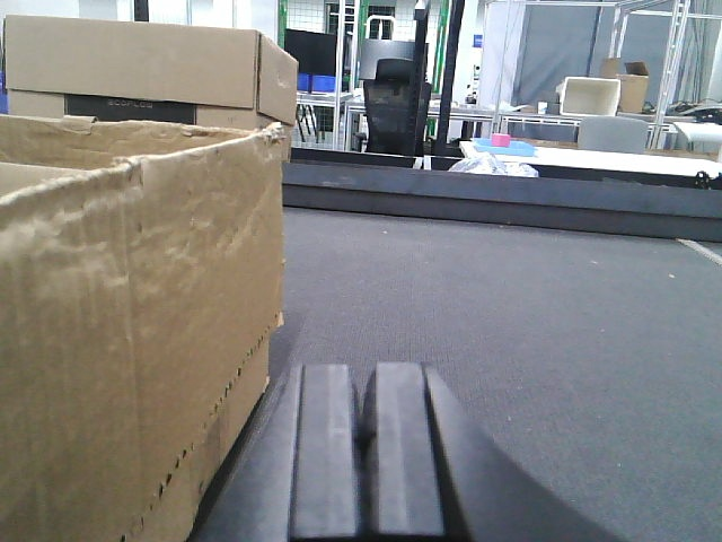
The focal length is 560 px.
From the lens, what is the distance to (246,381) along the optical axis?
359mm

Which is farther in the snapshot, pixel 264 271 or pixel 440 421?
pixel 264 271

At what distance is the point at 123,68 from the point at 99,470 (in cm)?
87.5

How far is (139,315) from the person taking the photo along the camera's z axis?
0.200m

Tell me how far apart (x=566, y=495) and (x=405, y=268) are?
413 millimetres

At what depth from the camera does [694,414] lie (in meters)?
0.434

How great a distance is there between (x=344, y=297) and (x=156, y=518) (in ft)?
1.289

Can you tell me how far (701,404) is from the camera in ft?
1.468

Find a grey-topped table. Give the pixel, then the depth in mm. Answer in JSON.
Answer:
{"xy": [542, 306], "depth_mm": 629}

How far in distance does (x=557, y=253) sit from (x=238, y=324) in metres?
0.618

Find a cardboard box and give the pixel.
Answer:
(634, 82)

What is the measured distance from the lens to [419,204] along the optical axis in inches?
38.07

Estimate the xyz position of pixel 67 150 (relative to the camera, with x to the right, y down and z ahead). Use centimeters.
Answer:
(-21.0, -7.3, 40.3)

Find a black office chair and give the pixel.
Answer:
(394,102)

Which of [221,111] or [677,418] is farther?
[221,111]

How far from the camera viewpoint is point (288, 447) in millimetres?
83

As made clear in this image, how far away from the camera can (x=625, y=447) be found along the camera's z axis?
0.389m

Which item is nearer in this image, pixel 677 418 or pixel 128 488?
pixel 128 488

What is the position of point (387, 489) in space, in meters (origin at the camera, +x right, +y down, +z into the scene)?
(0.004, 0.031, 0.074)

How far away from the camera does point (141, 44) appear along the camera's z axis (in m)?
0.898
